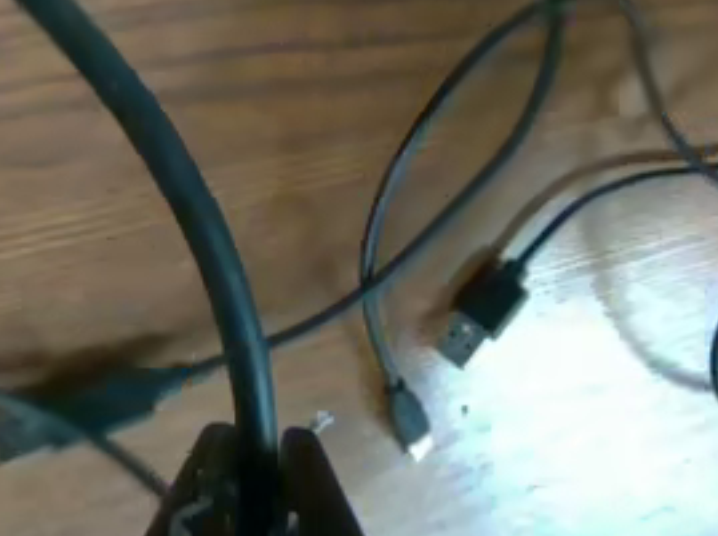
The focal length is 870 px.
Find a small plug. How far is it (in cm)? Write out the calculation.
Location: (487, 302)
Edge pixels: (447, 355), (517, 264)
Apparent span = sqrt((517 - 447)^2 + (355 - 264)^2) = 115 px
Physical span ≈ 3.4 cm
Depth = focal length * physical span / apparent span = 870 * 3.4 / 115 = 25.7 cm
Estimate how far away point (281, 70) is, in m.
0.22
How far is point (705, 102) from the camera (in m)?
0.28
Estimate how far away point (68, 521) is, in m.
0.22
